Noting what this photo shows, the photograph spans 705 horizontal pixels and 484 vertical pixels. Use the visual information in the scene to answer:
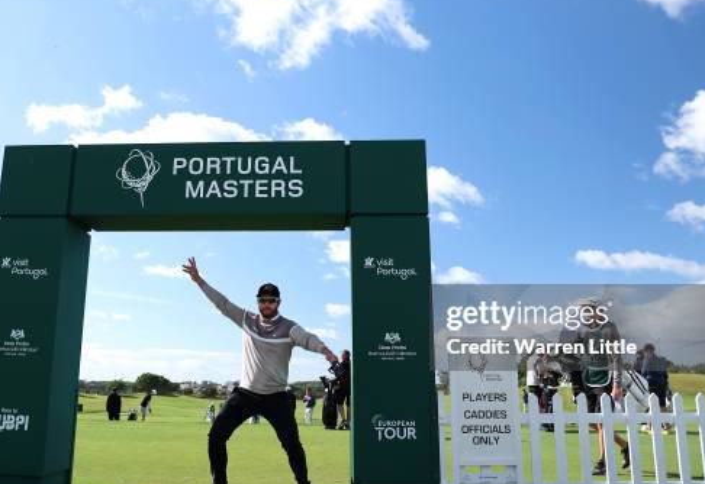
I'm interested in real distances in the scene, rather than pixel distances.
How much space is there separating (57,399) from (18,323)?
1.00 meters

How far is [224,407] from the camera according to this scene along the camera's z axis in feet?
22.8

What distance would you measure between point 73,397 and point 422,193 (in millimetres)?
5043

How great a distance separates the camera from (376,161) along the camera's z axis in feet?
24.8

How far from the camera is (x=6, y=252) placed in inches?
305

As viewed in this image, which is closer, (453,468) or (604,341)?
(453,468)

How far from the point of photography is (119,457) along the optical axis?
1067 cm

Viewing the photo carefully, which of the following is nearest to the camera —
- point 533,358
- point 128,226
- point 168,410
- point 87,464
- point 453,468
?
point 453,468

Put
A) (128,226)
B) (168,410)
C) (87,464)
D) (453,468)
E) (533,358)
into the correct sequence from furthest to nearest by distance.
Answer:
(168,410)
(533,358)
(87,464)
(128,226)
(453,468)

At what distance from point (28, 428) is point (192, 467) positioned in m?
2.66

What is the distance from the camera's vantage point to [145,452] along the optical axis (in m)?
11.3

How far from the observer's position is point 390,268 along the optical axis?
730cm

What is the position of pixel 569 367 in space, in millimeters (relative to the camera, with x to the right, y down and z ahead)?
(2970, 1715, 8890)

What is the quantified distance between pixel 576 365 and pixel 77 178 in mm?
6927

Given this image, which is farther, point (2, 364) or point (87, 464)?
point (87, 464)

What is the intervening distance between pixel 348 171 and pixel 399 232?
0.95 metres

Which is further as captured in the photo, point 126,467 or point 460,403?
point 126,467

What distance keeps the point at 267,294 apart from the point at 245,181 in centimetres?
152

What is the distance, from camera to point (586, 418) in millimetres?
7013

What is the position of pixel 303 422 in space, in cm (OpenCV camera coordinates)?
(-154, 573, 2062)

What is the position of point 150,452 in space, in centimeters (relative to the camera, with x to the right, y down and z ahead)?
(-351, 366, 1126)

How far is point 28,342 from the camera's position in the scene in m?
7.53

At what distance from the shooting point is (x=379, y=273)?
24.0 feet
